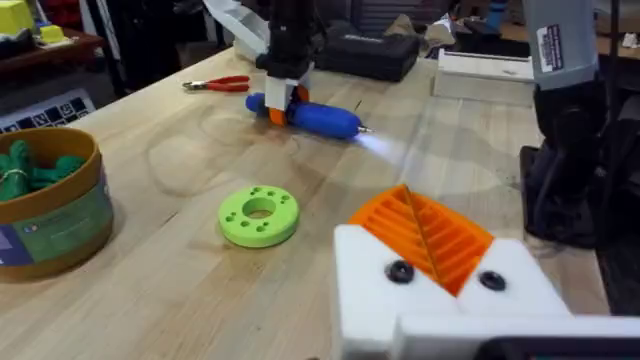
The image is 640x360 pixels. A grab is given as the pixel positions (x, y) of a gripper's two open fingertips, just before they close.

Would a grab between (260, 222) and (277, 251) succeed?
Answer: Yes

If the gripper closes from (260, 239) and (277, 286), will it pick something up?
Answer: No

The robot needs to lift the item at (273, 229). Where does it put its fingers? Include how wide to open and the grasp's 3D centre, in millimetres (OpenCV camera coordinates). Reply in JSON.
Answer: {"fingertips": [[258, 218], [280, 256]], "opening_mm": 66, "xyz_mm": [-52, 57, 394]}

